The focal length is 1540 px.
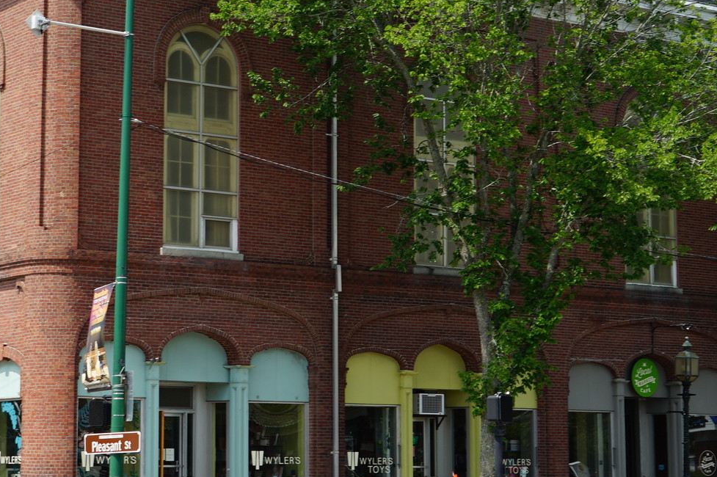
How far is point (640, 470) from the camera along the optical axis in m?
34.3

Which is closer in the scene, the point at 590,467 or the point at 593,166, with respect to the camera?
the point at 593,166

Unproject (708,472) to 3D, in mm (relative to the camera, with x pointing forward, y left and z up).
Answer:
(35365, -7798, -5201)

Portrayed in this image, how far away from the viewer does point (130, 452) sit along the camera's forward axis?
20.0 m

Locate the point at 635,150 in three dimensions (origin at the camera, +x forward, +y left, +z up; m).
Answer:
(23.74, -4.22, 1.35)

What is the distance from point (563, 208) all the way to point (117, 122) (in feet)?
25.9

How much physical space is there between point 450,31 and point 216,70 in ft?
20.9

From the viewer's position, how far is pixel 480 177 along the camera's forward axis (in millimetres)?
25116

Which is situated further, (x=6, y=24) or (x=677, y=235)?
(x=677, y=235)

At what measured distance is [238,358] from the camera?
90.8 feet

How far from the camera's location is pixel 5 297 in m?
26.9

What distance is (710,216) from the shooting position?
3616cm

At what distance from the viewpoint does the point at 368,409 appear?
1174 inches

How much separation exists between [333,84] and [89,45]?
433cm

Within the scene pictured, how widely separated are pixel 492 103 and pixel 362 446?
9.03 meters

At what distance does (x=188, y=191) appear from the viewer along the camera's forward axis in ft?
90.9

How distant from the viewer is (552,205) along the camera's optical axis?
27.7 m

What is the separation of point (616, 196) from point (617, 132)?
102 centimetres

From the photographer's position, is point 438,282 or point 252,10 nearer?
point 252,10

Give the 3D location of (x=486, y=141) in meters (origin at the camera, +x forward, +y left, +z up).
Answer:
(24.08, -1.99, 1.52)

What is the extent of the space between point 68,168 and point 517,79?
7.84 m
